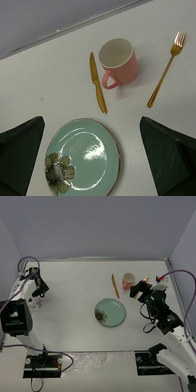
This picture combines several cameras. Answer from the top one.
[request] Euclidean distance, fingertips → the gold knife seen at (97,83)?
[reply] Roughly 0.319 meters.
[request] Fingertips to the gold fork seen at (164,75): how far?
[reply] Roughly 0.312 meters.
